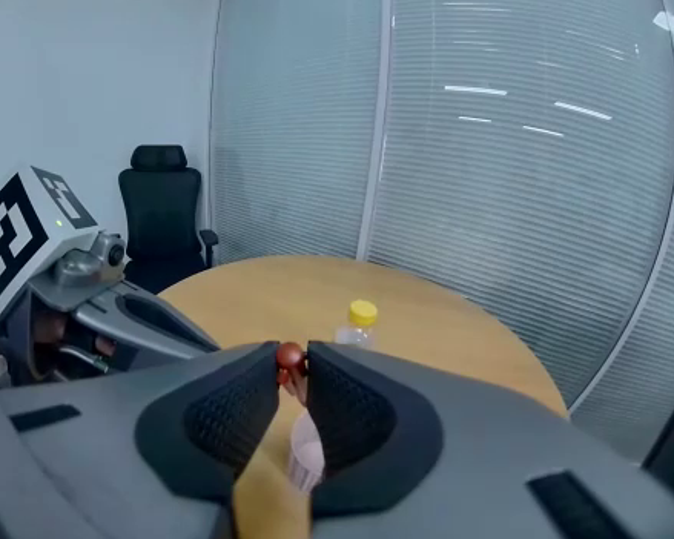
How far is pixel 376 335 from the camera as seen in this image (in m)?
0.566

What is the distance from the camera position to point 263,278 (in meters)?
0.708

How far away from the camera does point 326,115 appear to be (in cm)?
83.8

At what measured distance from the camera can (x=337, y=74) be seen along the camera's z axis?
745mm

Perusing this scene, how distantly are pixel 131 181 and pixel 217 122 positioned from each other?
0.668m

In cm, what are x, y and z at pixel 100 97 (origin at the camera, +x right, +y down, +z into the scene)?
(-135.3, -95.9, 66.8)

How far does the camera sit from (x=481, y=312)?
0.717 metres

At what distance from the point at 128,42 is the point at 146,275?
150.7 cm

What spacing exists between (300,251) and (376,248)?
0.399 metres

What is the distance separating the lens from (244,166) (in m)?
1.140

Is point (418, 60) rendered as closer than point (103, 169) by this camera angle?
Yes

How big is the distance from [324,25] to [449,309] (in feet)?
3.958

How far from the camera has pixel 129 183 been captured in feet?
3.197

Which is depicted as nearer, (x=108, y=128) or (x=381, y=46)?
(x=381, y=46)

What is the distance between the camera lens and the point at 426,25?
54.1cm

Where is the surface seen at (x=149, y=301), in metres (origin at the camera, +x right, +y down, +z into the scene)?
(-0.149, 0.033, 0.153)

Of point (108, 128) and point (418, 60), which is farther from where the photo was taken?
point (108, 128)
